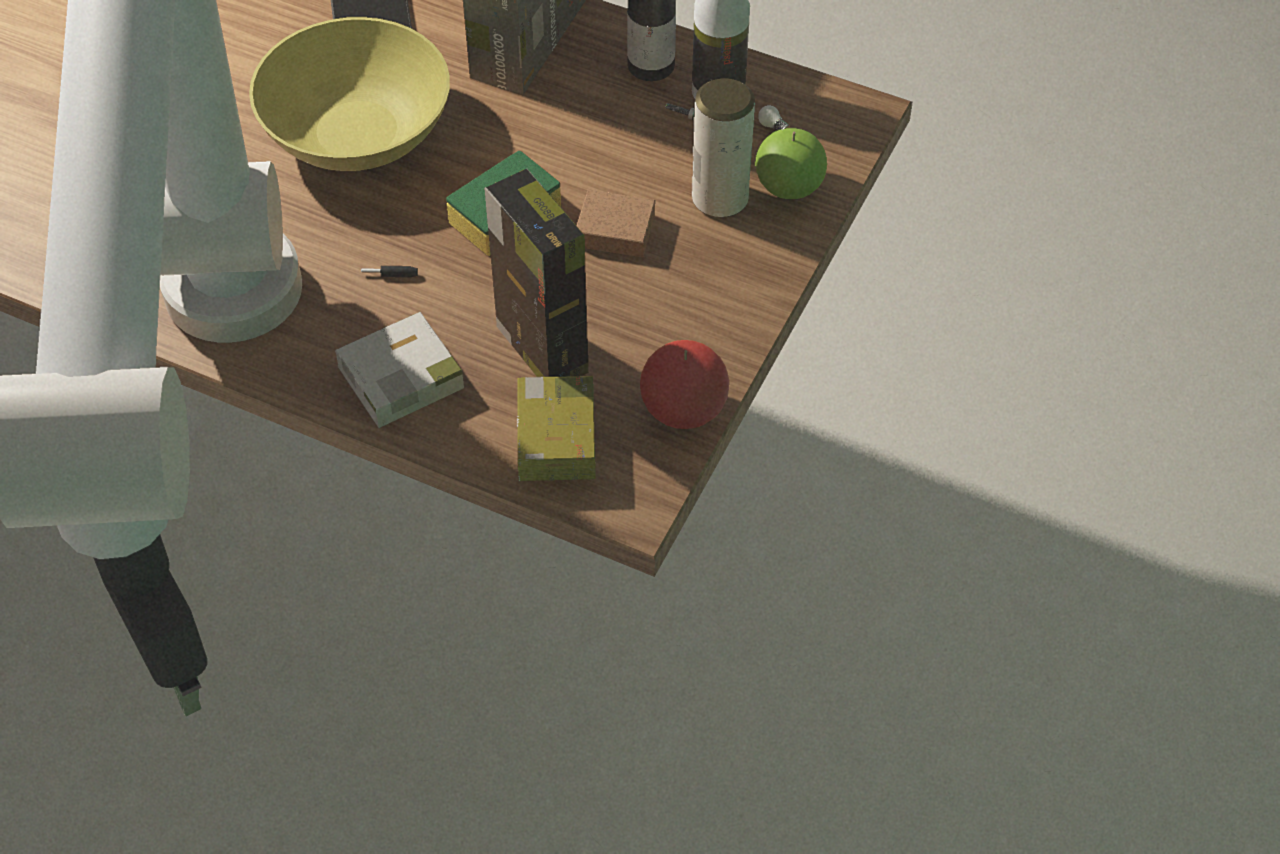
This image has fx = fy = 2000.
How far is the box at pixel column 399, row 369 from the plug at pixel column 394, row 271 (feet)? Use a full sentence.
The box at pixel column 399, row 369 and the plug at pixel column 394, row 271 sit about 0.4 ft from each other.

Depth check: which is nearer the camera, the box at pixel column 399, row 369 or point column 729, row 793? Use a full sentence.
In the depth comparison of the box at pixel column 399, row 369 and point column 729, row 793, the closer one is the box at pixel column 399, row 369.

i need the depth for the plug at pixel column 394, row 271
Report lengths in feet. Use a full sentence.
Relative to the camera, the plug at pixel column 394, row 271 sits at a depth of 6.0 ft.

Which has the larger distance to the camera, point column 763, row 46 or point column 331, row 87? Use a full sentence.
Given point column 763, row 46 and point column 331, row 87, the farther one from the lens is point column 763, row 46.

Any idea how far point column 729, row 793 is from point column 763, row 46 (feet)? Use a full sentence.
The 3D distance between point column 729, row 793 and point column 763, row 46 comes to 4.2 ft.

